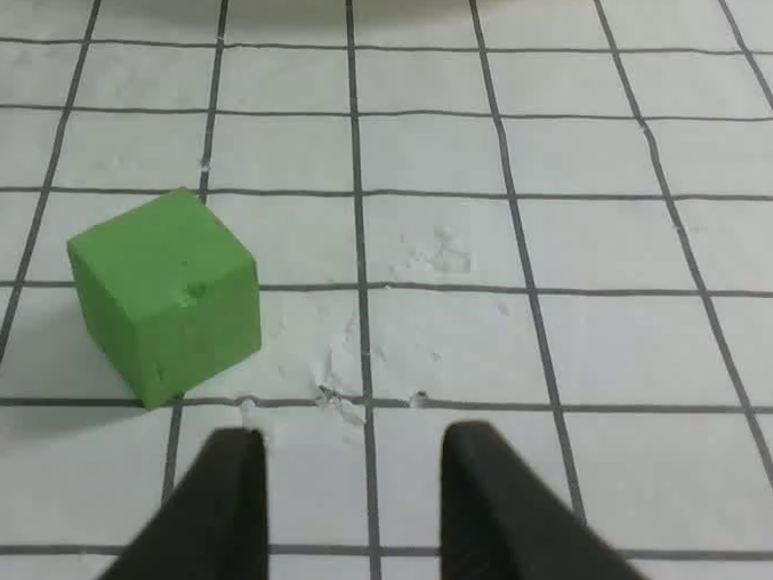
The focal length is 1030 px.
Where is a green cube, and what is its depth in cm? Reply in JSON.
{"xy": [164, 296], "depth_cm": 24.4}
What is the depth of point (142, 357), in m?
0.247
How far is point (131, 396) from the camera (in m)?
0.267
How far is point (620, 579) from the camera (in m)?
0.082
